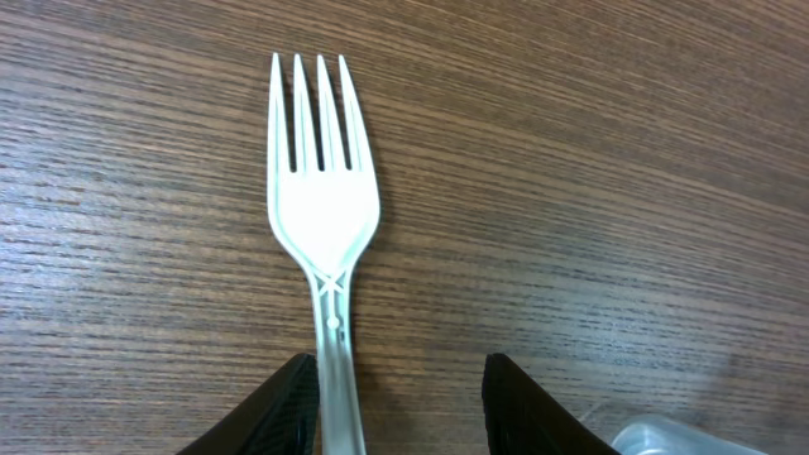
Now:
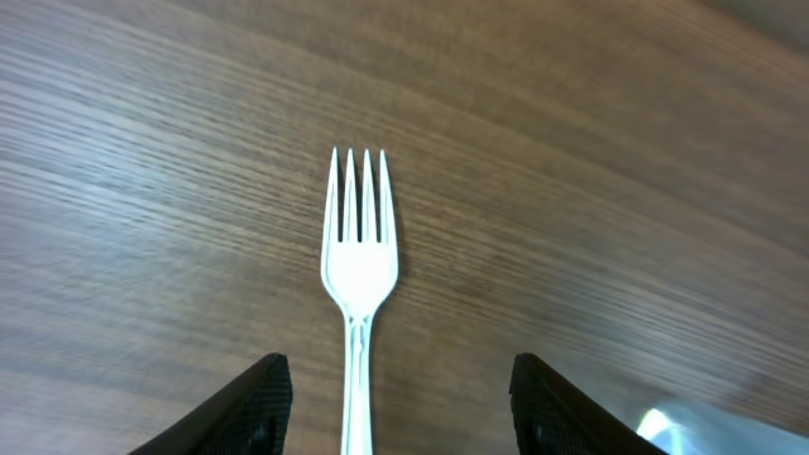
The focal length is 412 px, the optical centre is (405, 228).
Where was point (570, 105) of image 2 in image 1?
[431, 44]
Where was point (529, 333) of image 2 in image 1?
[423, 373]
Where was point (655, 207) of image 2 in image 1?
[569, 166]
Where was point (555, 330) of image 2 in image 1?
[461, 360]
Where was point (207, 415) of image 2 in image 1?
on the gripper
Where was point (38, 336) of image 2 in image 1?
out of view
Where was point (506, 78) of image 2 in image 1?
[331, 17]
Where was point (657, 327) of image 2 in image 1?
[599, 324]
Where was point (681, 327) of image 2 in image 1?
[629, 317]
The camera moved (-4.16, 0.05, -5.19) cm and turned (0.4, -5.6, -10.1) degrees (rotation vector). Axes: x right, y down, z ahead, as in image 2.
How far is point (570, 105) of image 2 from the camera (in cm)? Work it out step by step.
In image 1: (431, 44)
Lens distortion: small
Corrected for the turn = (431, 44) rotated by (-0.4, 5.6, 10.1) degrees = (504, 56)
Shift in x = 504 − 570 = -66 px
Pixels from centre = 504 − 405 = 99 px
Depth = (focal length × move right − pixels from centre × move ahead) / shift = (412 × (-4.16) − 99 × (-5.19)) / (-66) = (-1713.92 − (-513.81)) / (-66) = -1200.11 / (-66) = 18.2 cm
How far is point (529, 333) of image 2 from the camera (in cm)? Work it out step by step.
In image 1: (423, 373)
Lens distortion: small
Corrected for the turn = (423, 373) rotated by (-0.4, 5.6, 10.1) degrees = (437, 382)
Shift in x = 437 − 529 = -92 px
Pixels from centre = 437 − 405 = 32 px
Depth = (focal length × move right − pixels from centre × move ahead) / shift = (412 × (-4.16) − 32 × (-5.19)) / (-92) = (-1713.92 − (-166.08)) / (-92) = -1547.84 / (-92) = 16.8 cm
